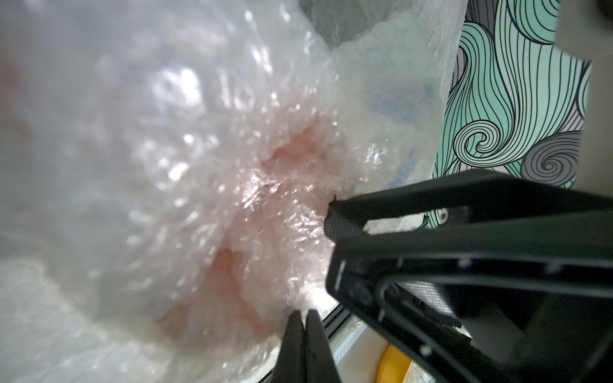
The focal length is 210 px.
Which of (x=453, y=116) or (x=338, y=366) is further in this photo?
(x=453, y=116)

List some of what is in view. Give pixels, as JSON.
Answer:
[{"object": "salmon blush through crinkled film", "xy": [228, 265]}, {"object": "bubble wrap", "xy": [166, 149]}]

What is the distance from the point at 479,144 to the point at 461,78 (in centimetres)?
18.2

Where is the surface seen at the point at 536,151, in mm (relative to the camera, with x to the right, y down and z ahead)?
(598, -102, 545)

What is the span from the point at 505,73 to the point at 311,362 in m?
0.762

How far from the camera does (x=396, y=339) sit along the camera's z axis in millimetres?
70

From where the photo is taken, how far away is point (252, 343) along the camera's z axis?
0.089 meters

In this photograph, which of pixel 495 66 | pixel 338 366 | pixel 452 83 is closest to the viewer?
pixel 338 366

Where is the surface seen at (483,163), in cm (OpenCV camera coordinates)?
(53.1, -8.3, 62.6)

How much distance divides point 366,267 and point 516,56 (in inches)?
29.15

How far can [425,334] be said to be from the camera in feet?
0.219

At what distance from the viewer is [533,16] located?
0.479 metres

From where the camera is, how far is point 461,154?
0.655 m

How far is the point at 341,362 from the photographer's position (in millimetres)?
415

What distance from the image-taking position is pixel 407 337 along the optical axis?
71 mm

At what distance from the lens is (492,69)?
0.547 m

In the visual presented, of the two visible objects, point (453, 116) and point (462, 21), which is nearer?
point (462, 21)
